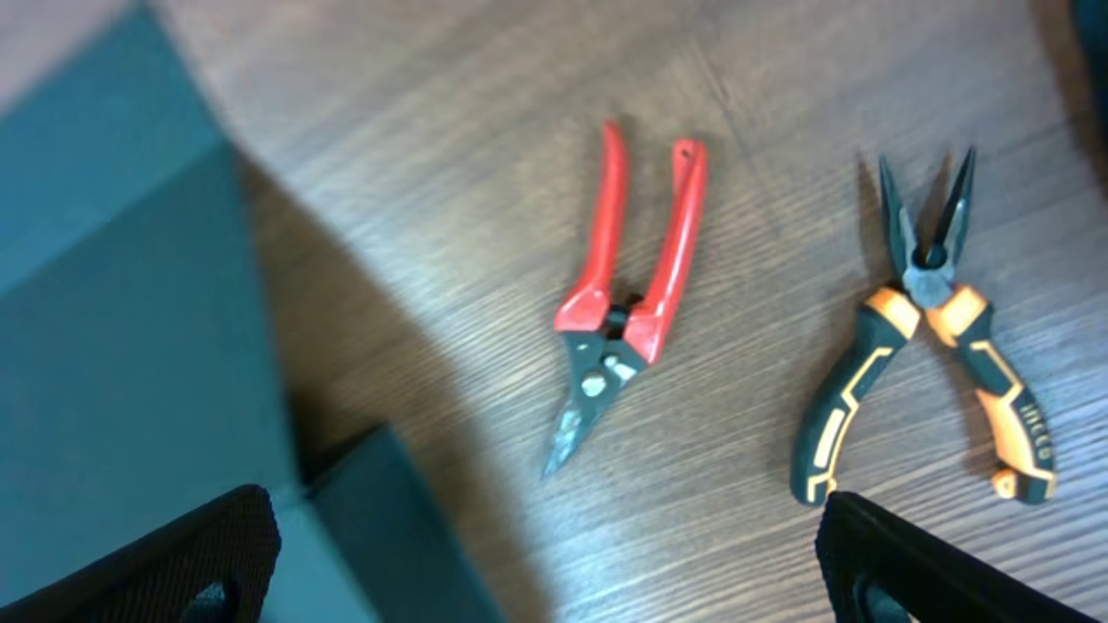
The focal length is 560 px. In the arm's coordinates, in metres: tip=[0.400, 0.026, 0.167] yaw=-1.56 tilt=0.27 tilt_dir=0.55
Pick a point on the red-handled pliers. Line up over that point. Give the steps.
Red-handled pliers: at (613, 334)
Going straight down, the gripper lands at: (601, 316)
Offset right in the image ≈ 0.006 m
Offset up in the image ≈ -0.009 m
Image right, in the arm's axes = (cos(yaw), sin(yaw)) = (cos(-1.56), sin(-1.56)) = (0.011, -1.000)
Image up, in the arm's axes = (-sin(yaw), cos(yaw)) = (1.000, 0.011)
Move = offset right × image right + offset up × image up = 0.006 × (0.011, -1.000) + (-0.009) × (1.000, 0.011) = (-0.009, -0.006) m
Goal = tip + move = (0.400, 0.026) + (-0.009, -0.006) = (0.391, 0.020) m
Distance to move = √((-0.009)² + (-0.006)²) = 0.011 m
Already lined up (within 0.02 m)? 0.011 < 0.02, so yes
